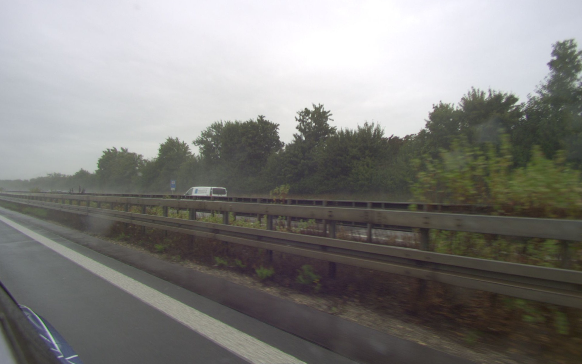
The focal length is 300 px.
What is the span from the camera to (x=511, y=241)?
10.1 ft

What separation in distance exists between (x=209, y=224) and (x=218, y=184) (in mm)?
34644

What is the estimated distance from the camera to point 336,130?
134 feet

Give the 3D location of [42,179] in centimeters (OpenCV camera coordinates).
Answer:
(-258, -2, 321)

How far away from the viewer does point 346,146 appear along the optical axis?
1294 inches

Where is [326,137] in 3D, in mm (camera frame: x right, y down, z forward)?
(5250, -5577, 39970)

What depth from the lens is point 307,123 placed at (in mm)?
40183

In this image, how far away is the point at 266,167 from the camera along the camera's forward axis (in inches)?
1580

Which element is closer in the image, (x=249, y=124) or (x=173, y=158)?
(x=249, y=124)

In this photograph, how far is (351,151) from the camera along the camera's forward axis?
32.2 m

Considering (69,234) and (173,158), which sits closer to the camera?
(69,234)

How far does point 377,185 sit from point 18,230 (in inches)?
1043

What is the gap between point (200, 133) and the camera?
50.5 m

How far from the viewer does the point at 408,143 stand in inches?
1232

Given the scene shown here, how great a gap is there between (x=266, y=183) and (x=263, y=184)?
1026mm

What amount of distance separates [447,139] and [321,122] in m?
16.1

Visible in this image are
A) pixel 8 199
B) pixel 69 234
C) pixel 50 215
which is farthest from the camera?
pixel 8 199

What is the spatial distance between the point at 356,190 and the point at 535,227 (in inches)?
1130

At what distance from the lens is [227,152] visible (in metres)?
46.1

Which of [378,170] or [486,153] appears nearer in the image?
[486,153]

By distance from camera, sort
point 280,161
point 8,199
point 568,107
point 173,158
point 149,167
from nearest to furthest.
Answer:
point 568,107
point 8,199
point 280,161
point 173,158
point 149,167

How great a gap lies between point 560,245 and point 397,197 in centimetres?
2684

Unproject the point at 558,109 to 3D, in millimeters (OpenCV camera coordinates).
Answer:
(21308, -5452, 23695)
